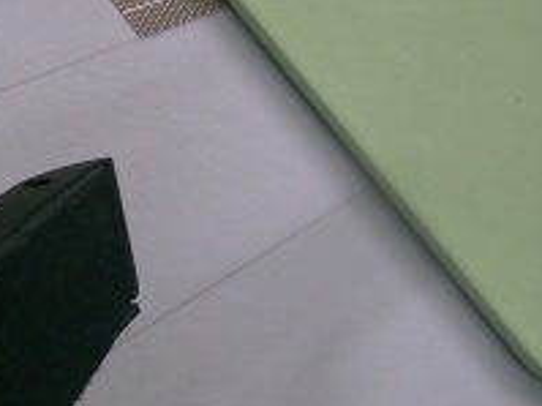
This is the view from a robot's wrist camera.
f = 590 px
Question: How far does the surface at column 306, row 393 lie from the point of view of this shot? No need to be exact. Answer in a sentence.
Answer: From the lens, the surface at column 306, row 393 is about 17 centimetres away.

Question: Camera-to-surface at column 437, row 61 range? No need to be exact. Answer in a sentence.
Answer: The scene depth at the surface at column 437, row 61 is 23 centimetres.

Question: What's the spatial distance between the surface at column 183, row 380 and the surface at column 306, row 393? No need to be exact. Answer in a sentence.
Answer: The vector from the surface at column 183, row 380 to the surface at column 306, row 393 has a length of 3 centimetres.

Question: How far into the scene is the surface at column 183, row 380, counting from the camera? No need to be exact. Answer in a sentence.
Answer: Looking through the camera, the surface at column 183, row 380 is about 17 centimetres away.

Question: Depth reading at the surface at column 423, row 331? No need to be exact. Answer in a sentence.
Answer: Relative to the camera, the surface at column 423, row 331 sits at a depth of 18 centimetres.

Question: How far is it from the surface at column 333, row 355 over to the surface at column 200, row 290? No need to be exact. Answer in a sentence.
Answer: The vector from the surface at column 333, row 355 to the surface at column 200, row 290 has a length of 4 centimetres.

